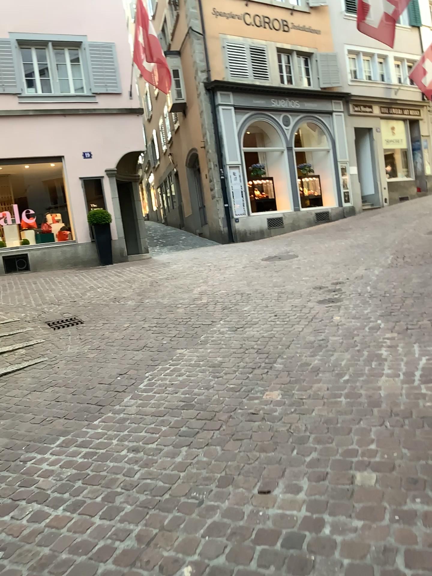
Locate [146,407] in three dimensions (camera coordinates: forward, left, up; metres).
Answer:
(3.22, 0.46, -0.84)

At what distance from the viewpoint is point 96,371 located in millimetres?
4113

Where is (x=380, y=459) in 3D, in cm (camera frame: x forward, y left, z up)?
(217, -75, -80)

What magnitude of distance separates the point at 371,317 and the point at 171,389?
2151 mm

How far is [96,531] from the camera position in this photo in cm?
202

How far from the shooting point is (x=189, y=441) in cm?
267

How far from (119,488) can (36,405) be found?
4.83 ft

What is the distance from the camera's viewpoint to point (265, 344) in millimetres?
4234

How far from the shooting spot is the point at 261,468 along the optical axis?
2.27 metres

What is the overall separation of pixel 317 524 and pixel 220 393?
1499mm

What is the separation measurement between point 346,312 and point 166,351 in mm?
1864

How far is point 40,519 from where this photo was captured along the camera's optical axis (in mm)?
2150

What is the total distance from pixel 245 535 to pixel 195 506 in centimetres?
31

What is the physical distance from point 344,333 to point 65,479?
2.64 m

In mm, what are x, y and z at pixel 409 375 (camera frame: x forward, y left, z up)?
(3031, -1230, -595)

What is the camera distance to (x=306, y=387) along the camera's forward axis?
314cm

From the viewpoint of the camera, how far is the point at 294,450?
2379 mm

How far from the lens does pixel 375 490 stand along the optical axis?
196 centimetres
